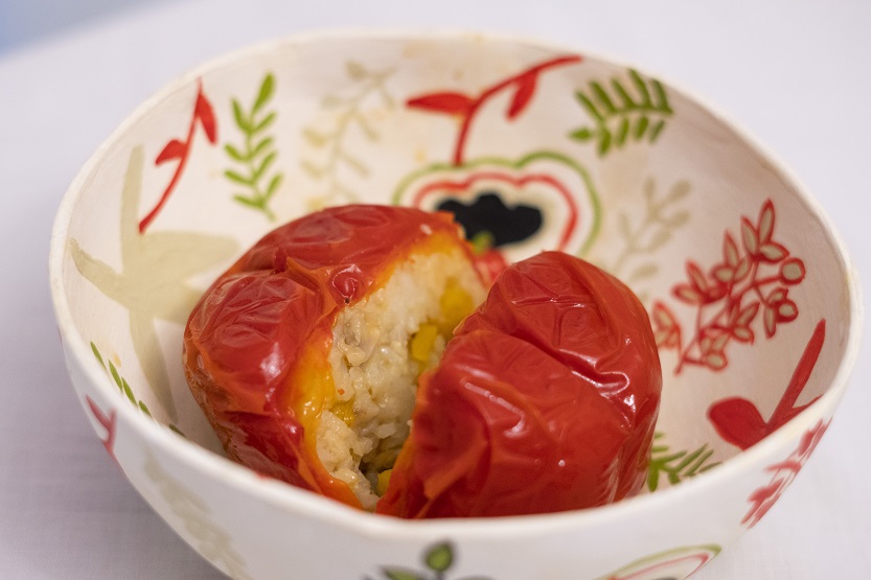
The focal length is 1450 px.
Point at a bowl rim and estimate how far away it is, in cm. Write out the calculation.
Pixel: (387, 523)
Opposite edges: (54, 291), (845, 378)
Apparent span = √((845 − 54)² + (378 − 291)²) = 796 px
Real span ≈ 14.4 cm
Distance from the camera = focal length × real span / apparent span = 1450 × 14.4 / 796 = 26.2 cm
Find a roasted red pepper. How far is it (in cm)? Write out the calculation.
Pixel: (481, 398)
Opposite edges: (188, 323), (657, 411)
Apparent span = √((657 − 188)² + (411 − 323)²) = 477 px
Real span ≈ 9.6 cm
Distance from the camera = focal length × real span / apparent span = 1450 × 9.6 / 477 = 29.2 cm
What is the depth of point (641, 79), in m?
0.365
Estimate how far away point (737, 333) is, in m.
0.344
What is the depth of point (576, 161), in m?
0.385
